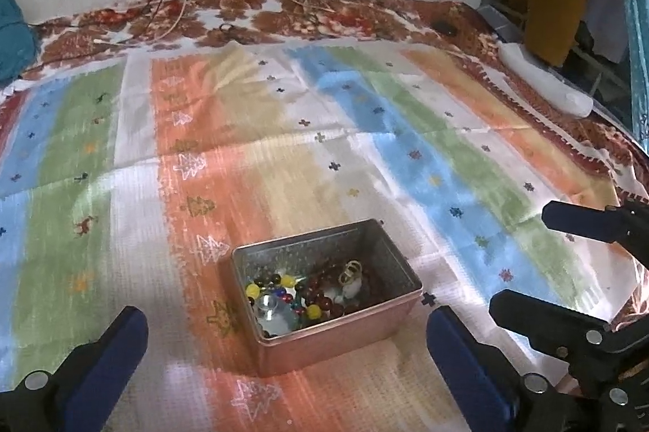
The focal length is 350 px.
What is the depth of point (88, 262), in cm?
32.0
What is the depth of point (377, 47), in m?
0.848
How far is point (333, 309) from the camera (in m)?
0.310
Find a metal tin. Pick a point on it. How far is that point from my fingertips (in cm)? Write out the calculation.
Where the fingertips would meet: pixel (285, 304), depth ≈ 13.1 cm
Metal tin: pixel (363, 241), depth ≈ 33.3 cm
Ahead = object depth - fingertip depth = 33.3 - 13.1 = 20.2 cm
Right of the fingertips ≈ 7.6 cm
Down from the fingertips ≈ -0.9 cm
Total distance = √(ahead² + right² + down²) = √(20.2² + 7.6² + (-0.9)²) = 21.6 cm
